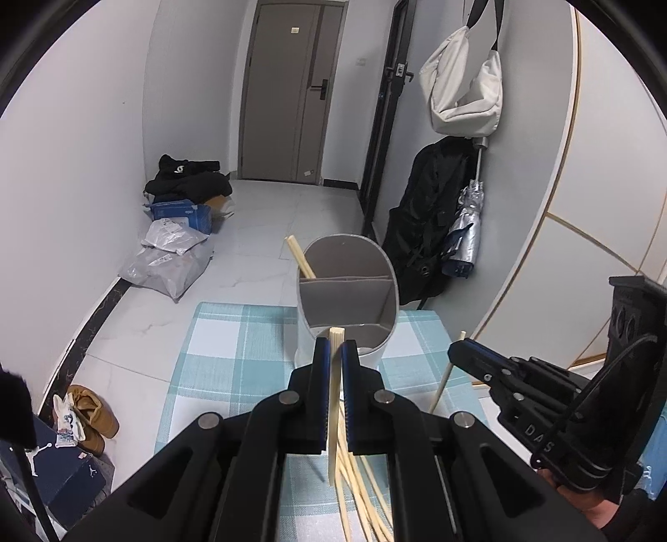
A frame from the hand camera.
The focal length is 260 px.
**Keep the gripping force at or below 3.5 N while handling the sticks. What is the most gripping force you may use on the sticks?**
You may use at most 3.5 N of gripping force.

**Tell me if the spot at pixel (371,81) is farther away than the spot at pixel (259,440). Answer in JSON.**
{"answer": true}

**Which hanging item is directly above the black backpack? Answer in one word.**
Bag

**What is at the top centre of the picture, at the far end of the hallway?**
A grey door

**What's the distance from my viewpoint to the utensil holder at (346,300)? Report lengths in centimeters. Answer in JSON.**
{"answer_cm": 29.6}

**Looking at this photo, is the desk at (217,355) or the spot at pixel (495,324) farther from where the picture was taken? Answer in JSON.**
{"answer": "spot at pixel (495,324)"}

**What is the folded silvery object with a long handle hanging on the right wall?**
An umbrella

